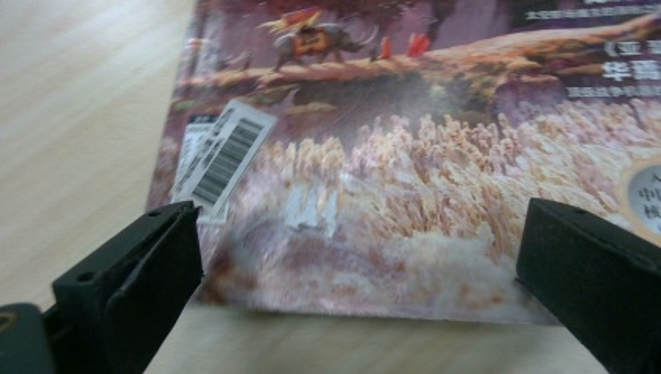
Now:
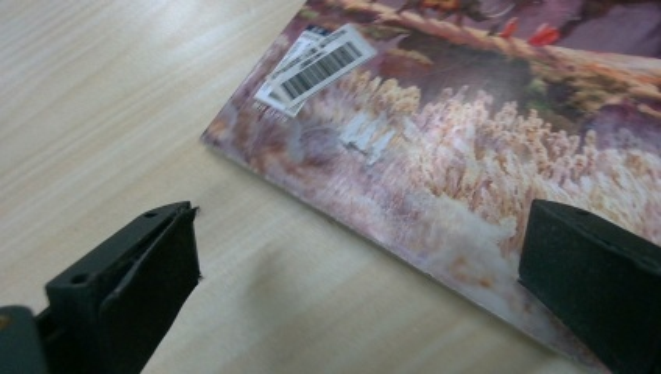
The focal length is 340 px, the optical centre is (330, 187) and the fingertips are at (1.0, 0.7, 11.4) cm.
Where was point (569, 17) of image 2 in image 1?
[429, 22]
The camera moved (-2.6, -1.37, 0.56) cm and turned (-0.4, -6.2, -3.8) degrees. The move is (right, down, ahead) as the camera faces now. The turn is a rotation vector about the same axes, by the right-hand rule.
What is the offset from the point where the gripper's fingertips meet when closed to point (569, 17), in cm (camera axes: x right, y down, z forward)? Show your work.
Match in image 1: (429, 22)
Lens distortion: small
With the camera's turn undone = (429, 22) rotated by (0.4, 6.2, 3.8) degrees = (482, 21)
Parallax in x = 482 - 569 = -87 px
Pixels from centre = 482 - 330 = 152 px
Depth = (focal length · move right - pixels from centre · move ahead) / parallax = (340 · (-2.6) - 152 · 0.56) / (-87) = (-884 - 85.12) / (-87) = -969.12 / (-87) = 11.1 cm
Right of the camera = (x - centre x) · depth / focal length = (569 - 330) · 11.1 / 340 = 7.8 cm
Down from the camera = (y - centre y) · depth / focal length = (17 - 187) · 11.1 / 340 = -5.5 cm
Offset = (right, down, depth) - fingertips = (7.8, -5.5, 11.1) - (1.0, 0.7, 11.4) = (6.8, -6.2, -0.3) cm
Between the fingers? no
